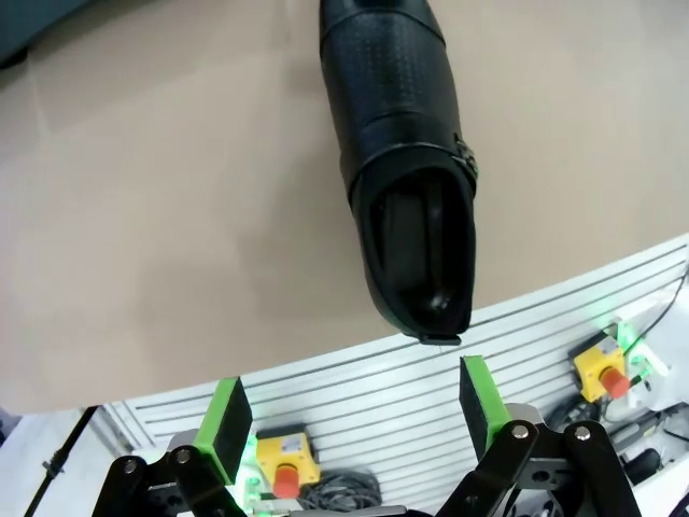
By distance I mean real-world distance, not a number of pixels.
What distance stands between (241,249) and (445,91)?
0.617 feet

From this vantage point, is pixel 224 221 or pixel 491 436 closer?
pixel 491 436

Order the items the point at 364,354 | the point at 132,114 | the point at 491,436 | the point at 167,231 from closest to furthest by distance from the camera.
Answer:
the point at 491,436
the point at 132,114
the point at 167,231
the point at 364,354

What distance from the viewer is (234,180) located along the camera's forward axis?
0.278 m

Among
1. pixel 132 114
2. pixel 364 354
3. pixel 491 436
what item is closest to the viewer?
pixel 491 436

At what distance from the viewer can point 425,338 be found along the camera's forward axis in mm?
229

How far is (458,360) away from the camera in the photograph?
0.519m

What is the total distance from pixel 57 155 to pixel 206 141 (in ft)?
0.455

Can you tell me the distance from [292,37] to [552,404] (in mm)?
646

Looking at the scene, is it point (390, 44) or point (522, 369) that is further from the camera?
point (522, 369)

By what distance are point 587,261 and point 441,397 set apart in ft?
1.013

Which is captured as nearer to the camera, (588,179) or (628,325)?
(588,179)

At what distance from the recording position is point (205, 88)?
25.1 cm

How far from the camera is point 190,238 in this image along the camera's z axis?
29.1 cm

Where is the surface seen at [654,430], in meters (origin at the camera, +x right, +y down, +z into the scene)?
(0.679, 0.368, 0.617)

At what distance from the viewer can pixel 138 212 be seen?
0.280m

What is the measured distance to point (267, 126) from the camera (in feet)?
0.872

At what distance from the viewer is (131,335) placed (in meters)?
0.319

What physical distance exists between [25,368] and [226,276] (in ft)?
0.962

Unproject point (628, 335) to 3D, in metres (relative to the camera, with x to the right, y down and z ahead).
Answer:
(0.455, 0.115, 0.513)

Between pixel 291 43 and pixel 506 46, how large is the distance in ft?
0.536

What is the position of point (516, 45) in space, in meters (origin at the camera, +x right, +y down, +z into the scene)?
(0.132, -0.171, 0.253)

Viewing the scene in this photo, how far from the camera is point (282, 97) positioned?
259mm
